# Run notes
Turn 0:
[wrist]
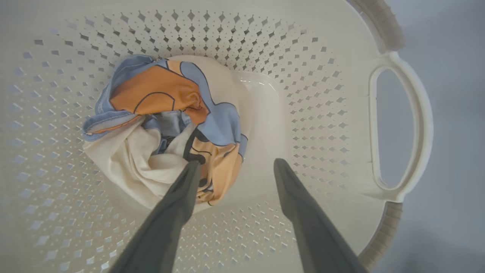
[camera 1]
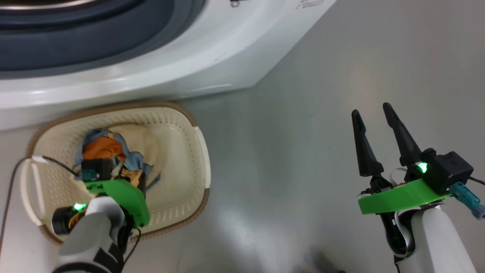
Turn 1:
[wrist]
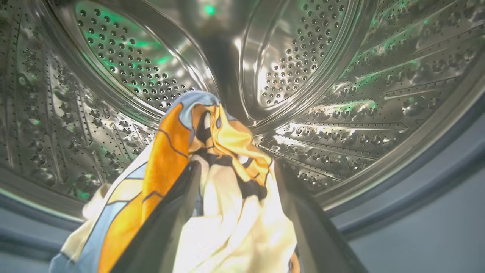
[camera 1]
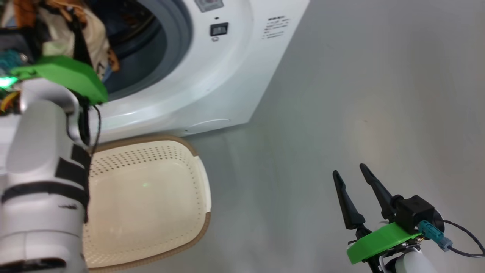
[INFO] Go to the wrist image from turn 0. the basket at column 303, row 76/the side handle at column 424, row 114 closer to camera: the side handle
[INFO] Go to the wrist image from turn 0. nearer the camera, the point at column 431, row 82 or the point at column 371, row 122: the point at column 371, row 122
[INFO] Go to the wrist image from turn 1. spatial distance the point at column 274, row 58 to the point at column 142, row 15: 22.2 cm
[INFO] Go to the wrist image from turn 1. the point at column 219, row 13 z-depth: 29.1 cm
